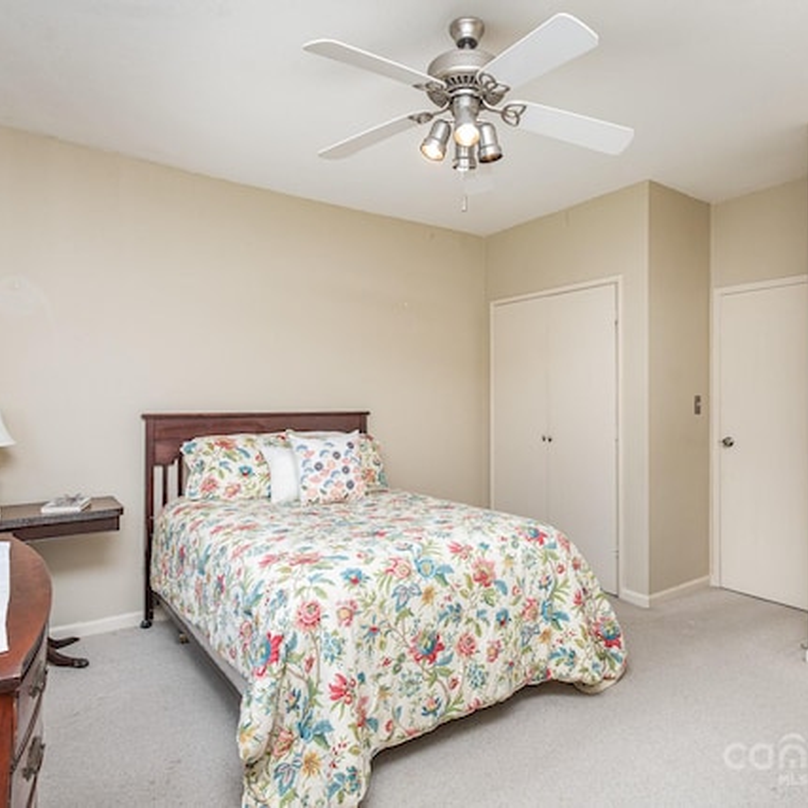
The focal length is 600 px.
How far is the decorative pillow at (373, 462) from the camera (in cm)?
364.5
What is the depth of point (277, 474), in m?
3.185
